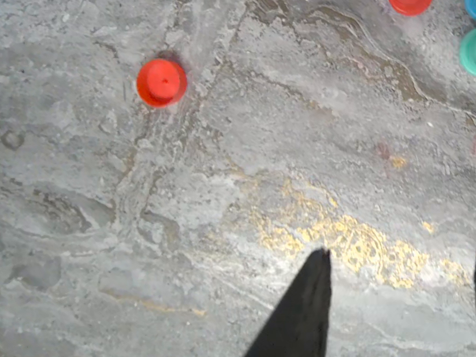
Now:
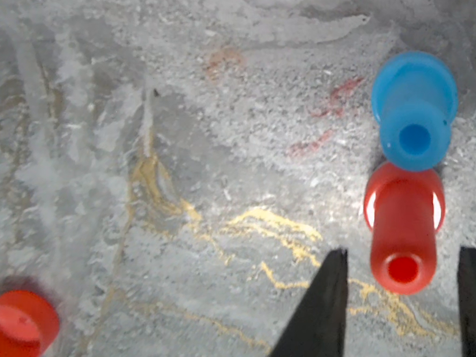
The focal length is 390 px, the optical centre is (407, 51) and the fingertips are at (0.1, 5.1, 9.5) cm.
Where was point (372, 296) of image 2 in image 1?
[387, 69]
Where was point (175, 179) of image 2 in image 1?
out of view
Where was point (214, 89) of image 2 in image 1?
out of view
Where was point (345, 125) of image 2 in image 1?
out of view
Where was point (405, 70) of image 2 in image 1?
out of view
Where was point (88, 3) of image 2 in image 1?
out of view
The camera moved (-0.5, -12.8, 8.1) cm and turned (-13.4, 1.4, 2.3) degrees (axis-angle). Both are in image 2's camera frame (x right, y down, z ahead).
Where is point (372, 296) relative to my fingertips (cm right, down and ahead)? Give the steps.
Same point in image 1: (387, 69)
Lens distortion: small
With the camera's turn undone = (387, 69) rotated by (13.4, -1.4, -2.3) degrees = (376, -22)
Disparity in y = -22 - 296 = -318 px
Pixels from centre = -22 - 51 = -73 px
Depth = (focal length × move down - pixels from centre × move ahead) / disparity = (390 × (-12.8) - (-73) × 8.1) / (-318) = (-4992 - (-591.3)) / (-318) = -4400.7 / (-318) = 13.8 cm
Right of the camera ≈ -1.2 cm
Down from the camera ≈ 8.1 cm
From the fingertips = (right, down, depth) - fingertips = (-1.2, 8.1, 13.8) - (0.1, 5.1, 9.5) = (-1.3, 3.0, 4.3) cm
Between the fingers? no
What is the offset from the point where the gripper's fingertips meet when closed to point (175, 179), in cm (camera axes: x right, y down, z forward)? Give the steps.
Same point in image 1: out of view, so can't triangulate
Depth ≈ 13.6 cm
Right of the camera ≈ -8.1 cm
Down from the camera ≈ 4.2 cm
From the fingertips = (right, down, depth) - fingertips = (-8.1, 4.2, 13.6) - (0.1, 5.1, 9.5) = (-8.2, -0.9, 4.1) cm
Between the fingers? no
